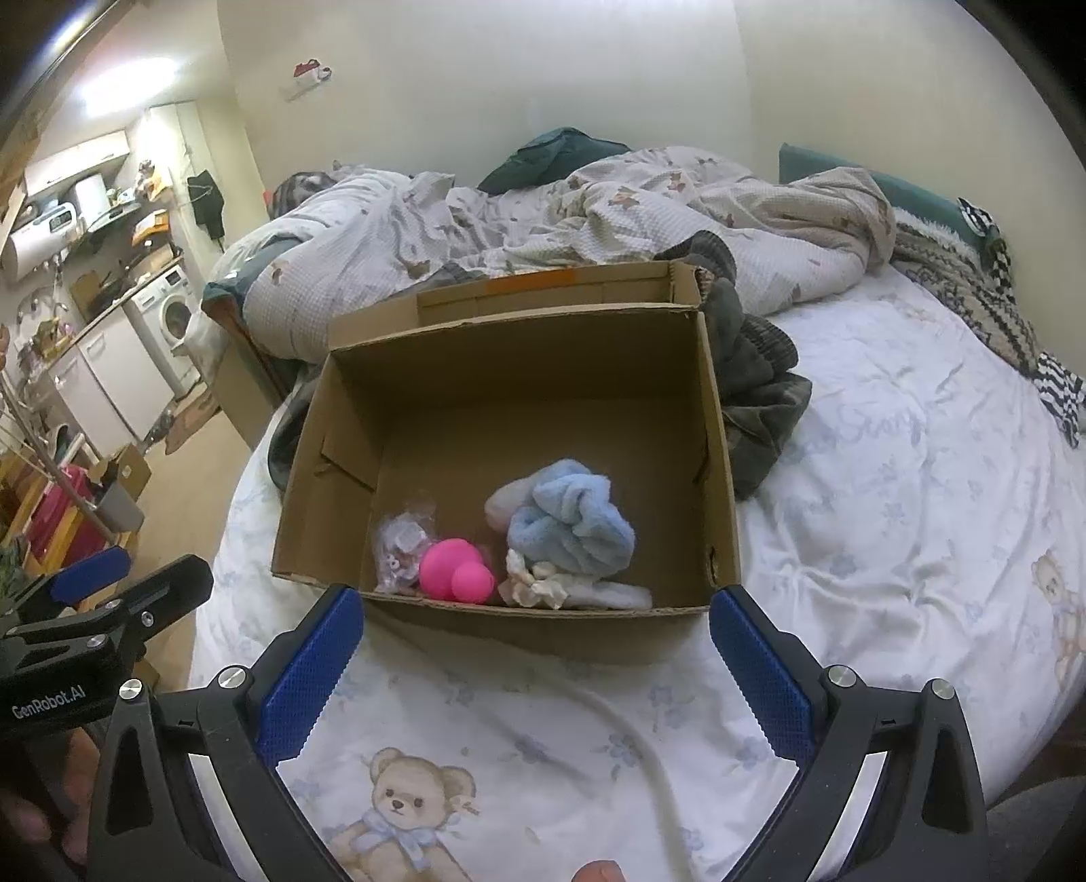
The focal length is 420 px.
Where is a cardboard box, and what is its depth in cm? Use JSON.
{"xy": [450, 393], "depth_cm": 35.2}
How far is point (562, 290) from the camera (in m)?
0.413
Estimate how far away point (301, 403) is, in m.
0.382
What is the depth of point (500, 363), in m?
0.309
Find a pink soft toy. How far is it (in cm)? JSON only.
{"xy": [450, 570], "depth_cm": 26.1}
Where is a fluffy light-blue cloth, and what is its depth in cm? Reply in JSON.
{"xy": [567, 525], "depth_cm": 25.2}
